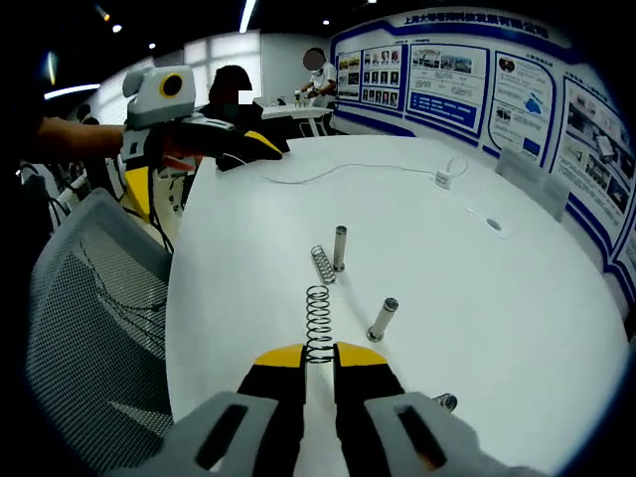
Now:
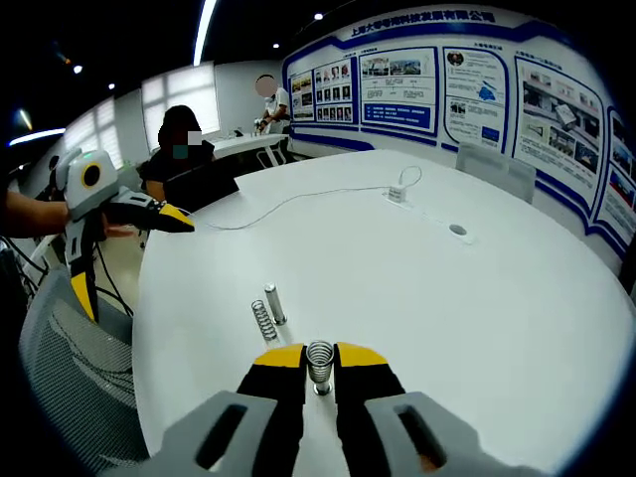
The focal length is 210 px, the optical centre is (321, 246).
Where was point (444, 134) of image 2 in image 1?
[487, 137]
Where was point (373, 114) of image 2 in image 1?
[419, 104]
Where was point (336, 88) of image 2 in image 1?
[384, 72]
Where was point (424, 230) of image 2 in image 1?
[466, 217]
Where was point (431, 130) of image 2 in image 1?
[475, 131]
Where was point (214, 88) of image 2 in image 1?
[259, 56]
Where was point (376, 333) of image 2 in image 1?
[424, 293]
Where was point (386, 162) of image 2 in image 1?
[433, 150]
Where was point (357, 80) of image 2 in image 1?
[406, 68]
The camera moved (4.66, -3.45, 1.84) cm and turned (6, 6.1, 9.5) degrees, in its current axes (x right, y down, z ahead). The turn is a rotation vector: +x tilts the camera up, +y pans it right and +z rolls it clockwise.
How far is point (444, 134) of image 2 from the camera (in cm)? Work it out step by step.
Same point in image 1: (487, 137)
Lens distortion: too large to triangulate
Depth ≈ 163.1 cm
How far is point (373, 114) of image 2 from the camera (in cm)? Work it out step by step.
Same point in image 1: (419, 104)
Lens distortion: too large to triangulate
Depth ≈ 227.7 cm
